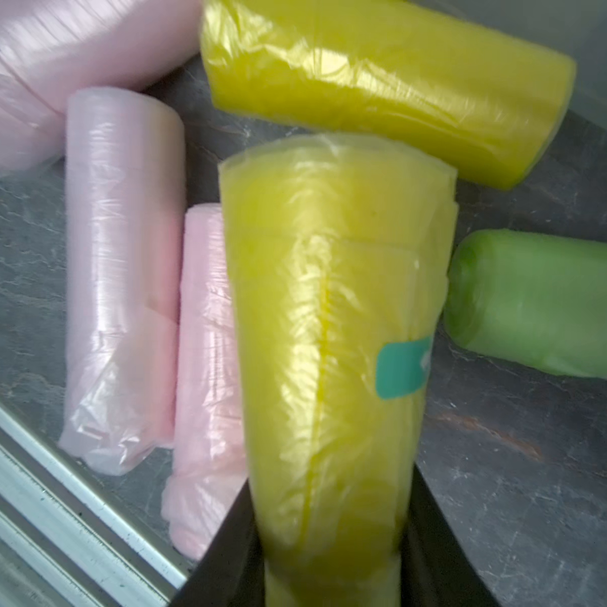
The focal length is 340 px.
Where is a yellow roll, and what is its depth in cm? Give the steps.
Pixel: (387, 68)
Edge pixels: (203, 23), (558, 125)
Size in the image = sqrt((558 - 203)^2 + (125 - 23)^2) = 369 px
Actual size: about 12.6 cm
Distance = focal length * actual size / size in the image = 340 * 12.6 / 369 = 11.6 cm
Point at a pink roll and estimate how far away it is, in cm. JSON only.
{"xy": [124, 155], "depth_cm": 13.0}
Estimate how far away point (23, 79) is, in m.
0.135
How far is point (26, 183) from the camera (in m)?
0.178
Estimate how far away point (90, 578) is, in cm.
19.1
